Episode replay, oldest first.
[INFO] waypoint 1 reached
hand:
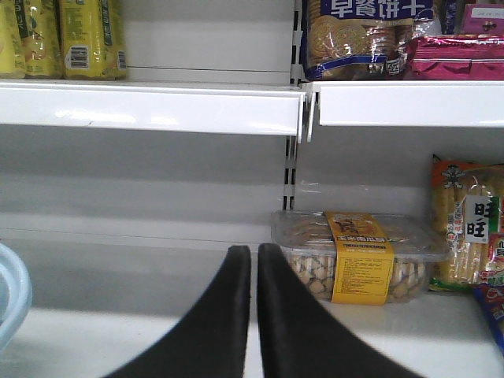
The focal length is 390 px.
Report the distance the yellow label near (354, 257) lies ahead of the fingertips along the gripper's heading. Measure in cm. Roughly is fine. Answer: Roughly 33 cm ahead of the tips.
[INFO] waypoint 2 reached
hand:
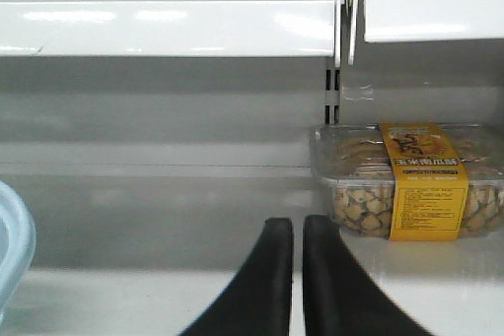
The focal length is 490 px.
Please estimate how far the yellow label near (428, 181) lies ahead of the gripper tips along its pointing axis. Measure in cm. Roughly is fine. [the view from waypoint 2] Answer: About 34 cm.
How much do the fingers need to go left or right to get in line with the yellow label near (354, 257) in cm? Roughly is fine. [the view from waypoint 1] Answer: My estimate is 13 cm to the right.
